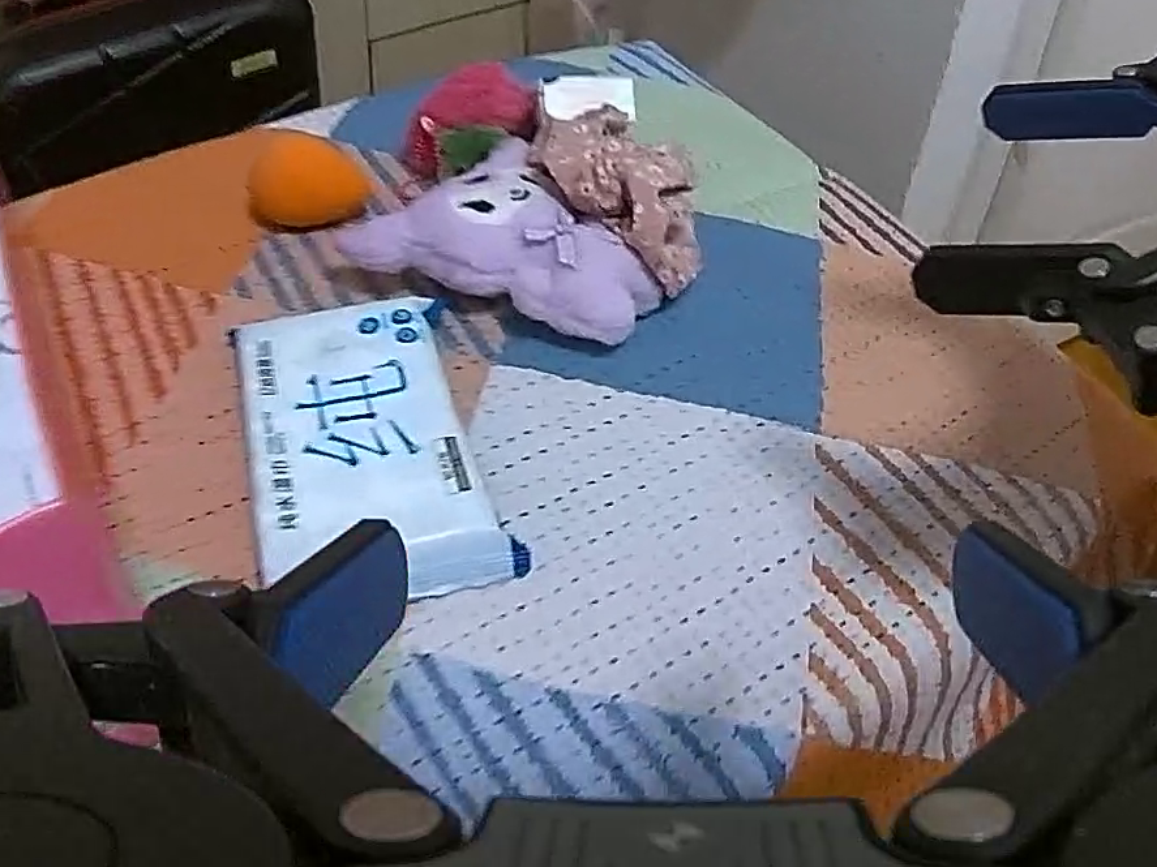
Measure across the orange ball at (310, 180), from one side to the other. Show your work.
Actual size ~ 4.0 cm
Opposite edges: (305, 228), (315, 136)
Size in pixels = sqrt((315 - 305)**2 + (228 - 136)**2) = 93 px
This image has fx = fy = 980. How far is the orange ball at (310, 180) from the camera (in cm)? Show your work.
Depth = focal length * actual size / size in pixels = 980 * 4.0 / 93 = 42.2 cm
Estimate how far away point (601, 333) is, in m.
0.362
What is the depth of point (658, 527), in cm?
32.0
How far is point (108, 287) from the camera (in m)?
0.365
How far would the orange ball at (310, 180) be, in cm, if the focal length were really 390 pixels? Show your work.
Depth = focal length * actual size / size in pixels = 390 * 4.0 / 93 = 16.8 cm
